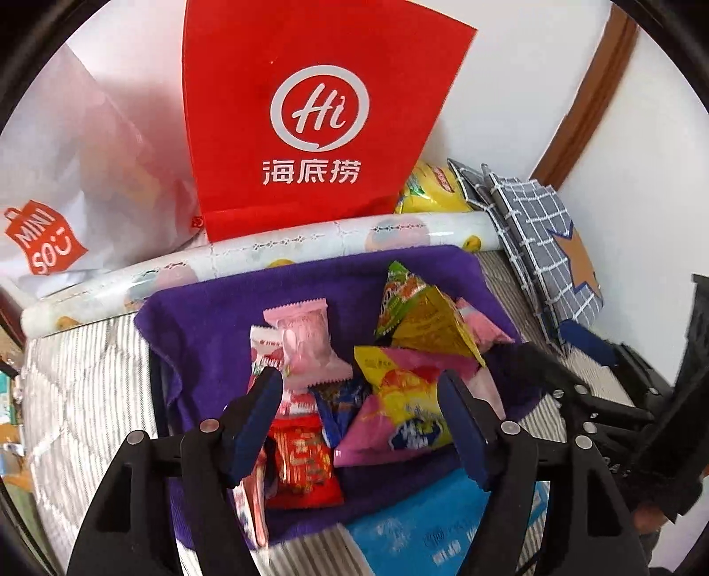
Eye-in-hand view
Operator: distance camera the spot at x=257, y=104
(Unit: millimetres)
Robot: ~162mm
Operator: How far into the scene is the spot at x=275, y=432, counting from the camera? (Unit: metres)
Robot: ~0.172m
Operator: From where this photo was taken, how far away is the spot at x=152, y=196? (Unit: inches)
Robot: ~7.5in
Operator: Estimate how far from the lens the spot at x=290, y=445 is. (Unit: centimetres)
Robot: ~16.7cm
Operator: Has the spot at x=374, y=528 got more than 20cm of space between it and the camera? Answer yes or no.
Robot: no
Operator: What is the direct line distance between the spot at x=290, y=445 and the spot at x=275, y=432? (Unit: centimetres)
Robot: ~1.5cm
